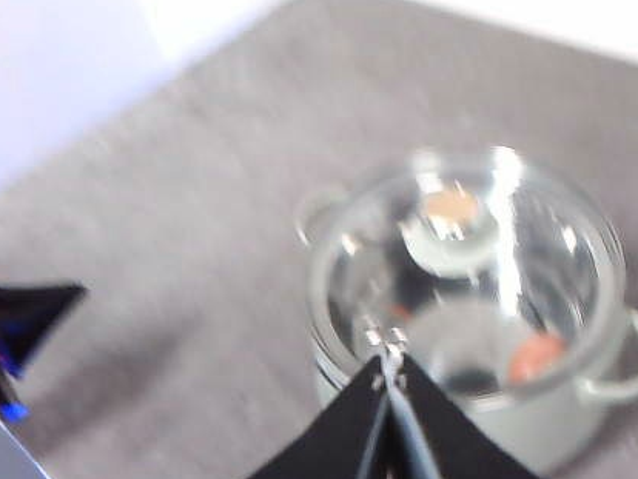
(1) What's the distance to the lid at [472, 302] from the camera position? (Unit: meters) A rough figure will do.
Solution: 0.61 meters, roughly.
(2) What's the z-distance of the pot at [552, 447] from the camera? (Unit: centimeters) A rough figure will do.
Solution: 48 centimeters, roughly.
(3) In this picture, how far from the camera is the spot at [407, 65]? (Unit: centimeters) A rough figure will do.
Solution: Around 94 centimeters.
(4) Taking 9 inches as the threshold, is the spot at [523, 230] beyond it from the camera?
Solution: yes
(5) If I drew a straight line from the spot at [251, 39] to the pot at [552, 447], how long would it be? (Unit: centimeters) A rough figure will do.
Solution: Approximately 78 centimeters.
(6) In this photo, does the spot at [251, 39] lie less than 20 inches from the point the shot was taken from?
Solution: no
